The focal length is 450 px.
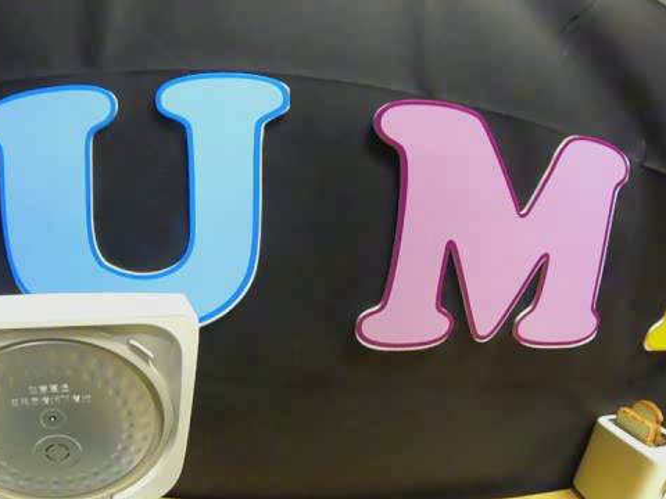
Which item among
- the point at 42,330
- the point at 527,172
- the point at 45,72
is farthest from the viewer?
the point at 527,172

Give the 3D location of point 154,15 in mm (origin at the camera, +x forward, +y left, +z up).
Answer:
(394, 167, 298)

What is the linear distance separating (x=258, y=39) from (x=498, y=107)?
273 millimetres

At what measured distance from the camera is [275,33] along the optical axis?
42.0cm

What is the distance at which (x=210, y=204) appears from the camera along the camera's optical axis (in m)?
0.436

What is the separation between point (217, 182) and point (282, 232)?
0.289ft

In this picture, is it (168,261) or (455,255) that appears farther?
(455,255)

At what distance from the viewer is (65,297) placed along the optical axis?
284 mm

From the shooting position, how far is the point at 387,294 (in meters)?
0.487

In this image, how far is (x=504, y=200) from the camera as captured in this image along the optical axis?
1.593 feet

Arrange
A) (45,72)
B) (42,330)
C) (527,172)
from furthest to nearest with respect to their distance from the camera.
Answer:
(527,172)
(45,72)
(42,330)

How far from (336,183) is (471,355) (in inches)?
11.30

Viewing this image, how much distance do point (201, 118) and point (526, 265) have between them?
0.406 meters

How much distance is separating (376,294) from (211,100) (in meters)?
0.290

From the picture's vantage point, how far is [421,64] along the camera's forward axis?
44.8 cm

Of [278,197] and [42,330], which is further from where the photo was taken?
[278,197]

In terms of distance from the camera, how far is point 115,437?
0.313m

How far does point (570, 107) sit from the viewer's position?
18.89 inches

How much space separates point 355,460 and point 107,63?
63.7 centimetres

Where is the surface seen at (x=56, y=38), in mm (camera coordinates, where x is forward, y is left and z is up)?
(375, 279, 288)

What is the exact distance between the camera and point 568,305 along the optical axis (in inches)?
20.91

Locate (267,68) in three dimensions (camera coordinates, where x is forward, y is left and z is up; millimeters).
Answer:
(423, 56, 214)
